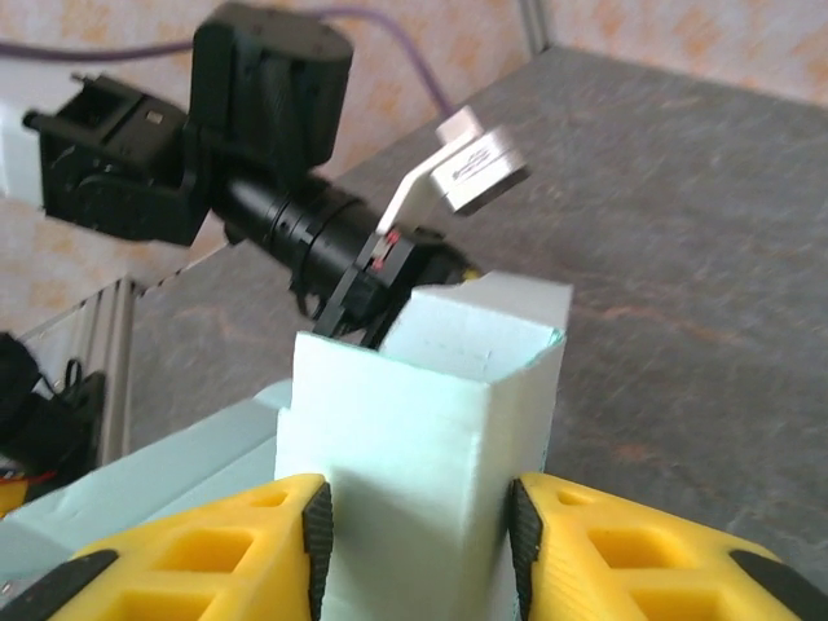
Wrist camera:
Measured at the fingertips, my distance to the paper box located at [427, 427] is 2cm.
